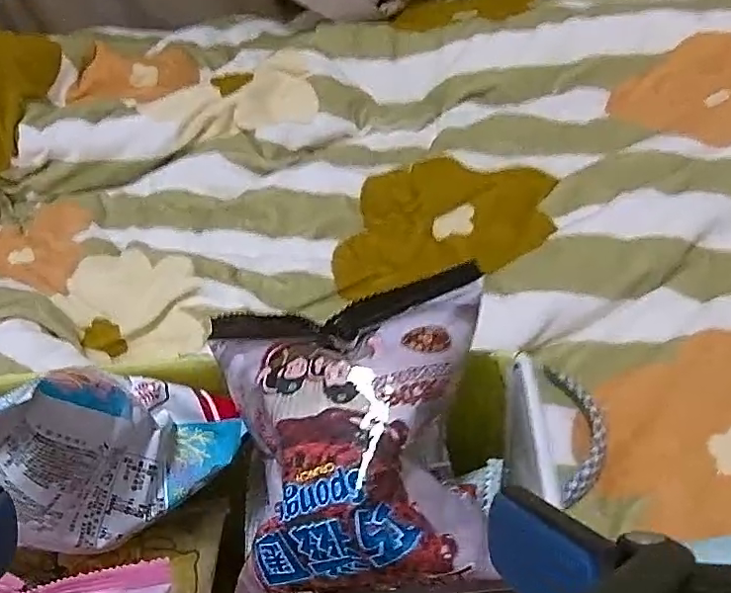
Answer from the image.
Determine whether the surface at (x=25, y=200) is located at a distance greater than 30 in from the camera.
Yes
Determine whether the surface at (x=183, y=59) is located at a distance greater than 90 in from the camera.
No
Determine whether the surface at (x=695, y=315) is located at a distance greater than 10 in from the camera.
Yes
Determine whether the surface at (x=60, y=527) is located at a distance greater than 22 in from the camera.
No
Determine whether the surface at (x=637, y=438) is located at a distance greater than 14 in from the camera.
Yes
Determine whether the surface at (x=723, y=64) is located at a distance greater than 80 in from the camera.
No
